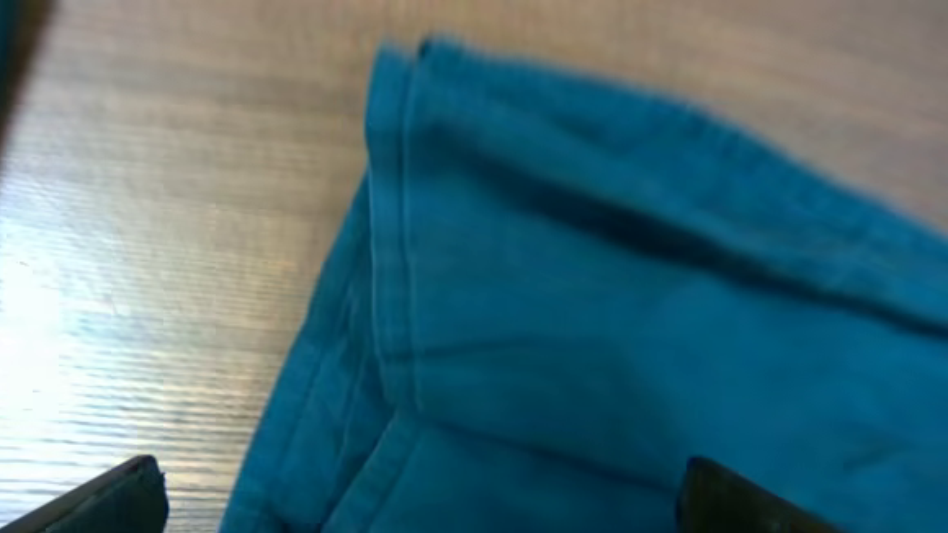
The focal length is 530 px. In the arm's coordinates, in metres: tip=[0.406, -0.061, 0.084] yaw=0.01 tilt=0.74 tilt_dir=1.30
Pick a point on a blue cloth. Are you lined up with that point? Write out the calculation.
Blue cloth: at (618, 301)
Spot straight below the gripper: (357, 458)
Gap right in the image ≈ 0.096 m
Gap up in the image ≈ 0.057 m
Image right, in the arm's axes = (cos(yaw), sin(yaw)) = (cos(0.01), sin(0.01)) = (1.000, 0.010)
Image up, in the arm's axes = (-sin(yaw), cos(yaw)) = (-0.010, 1.000)
Move = gap right · image right + gap up · image up = 0.096 · (1.000, 0.010) + 0.057 · (-0.010, 1.000) = (0.095, 0.058) m
Target = tip + move = (0.406, -0.061) + (0.095, 0.058) = (0.501, -0.003) m
Length of the move = √(0.095² + 0.058²) = 0.111 m
Lined up (within 0.02 m)? 0.111 ≥ 0.02, so no
